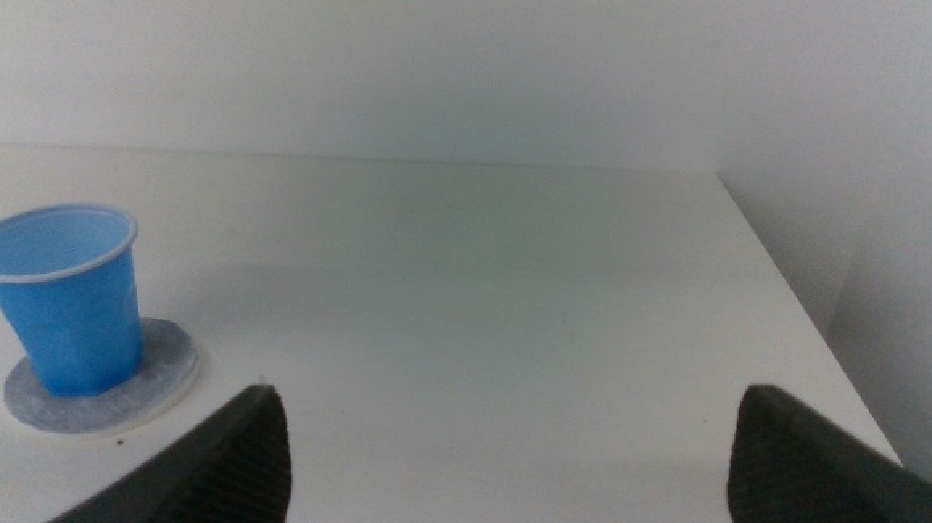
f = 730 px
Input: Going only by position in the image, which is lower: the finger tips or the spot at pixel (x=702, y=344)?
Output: the finger tips
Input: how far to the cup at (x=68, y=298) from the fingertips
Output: 277 millimetres
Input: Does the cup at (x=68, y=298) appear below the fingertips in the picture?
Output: no
